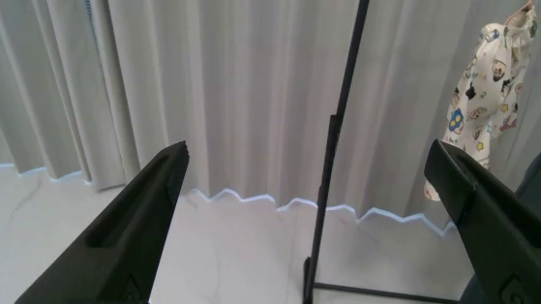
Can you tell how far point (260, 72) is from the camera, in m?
about 1.36 m
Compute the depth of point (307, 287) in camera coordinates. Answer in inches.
about 43 in
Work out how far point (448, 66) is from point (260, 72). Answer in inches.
about 30 in
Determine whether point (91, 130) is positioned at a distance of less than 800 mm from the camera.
no
